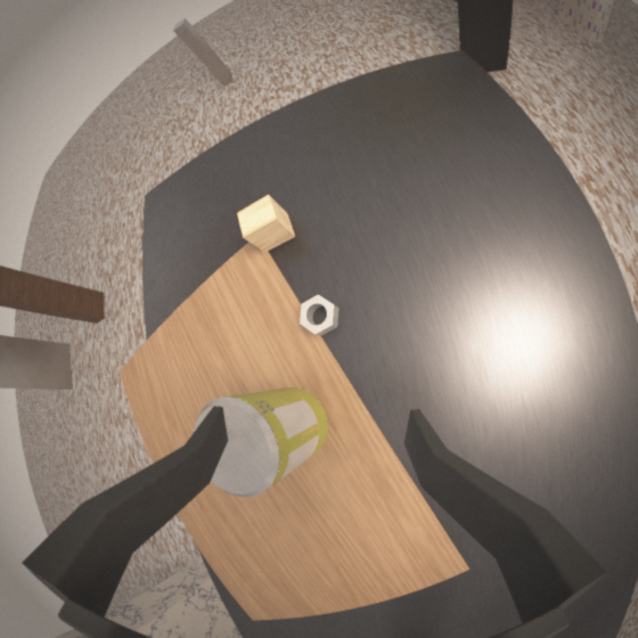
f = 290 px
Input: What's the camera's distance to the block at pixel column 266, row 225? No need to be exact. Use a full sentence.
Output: The block at pixel column 266, row 225 sits 271 millimeters from the camera.
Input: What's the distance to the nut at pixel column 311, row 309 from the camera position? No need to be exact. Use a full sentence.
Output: Along the camera's viewing axis, the nut at pixel column 311, row 309 is 282 millimeters out.
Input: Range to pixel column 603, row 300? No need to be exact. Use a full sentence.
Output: Looking through the camera, pixel column 603, row 300 is about 191 millimeters away.
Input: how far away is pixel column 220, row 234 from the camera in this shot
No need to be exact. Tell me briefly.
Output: The depth at pixel column 220, row 234 is 352 millimeters.
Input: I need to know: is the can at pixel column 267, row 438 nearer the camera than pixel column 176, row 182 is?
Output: yep
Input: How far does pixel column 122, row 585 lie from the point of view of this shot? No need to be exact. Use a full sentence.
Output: In camera coordinates, pixel column 122, row 585 has a depth of 1224 millimeters.
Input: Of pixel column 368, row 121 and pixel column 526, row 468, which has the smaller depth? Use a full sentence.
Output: Comparing how far pixel column 368, row 121 and pixel column 526, row 468 are from the camera, the nearer is pixel column 526, row 468.
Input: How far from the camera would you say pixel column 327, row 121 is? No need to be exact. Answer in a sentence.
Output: The distance from the camera to pixel column 327, row 121 comes out to 324 millimeters.
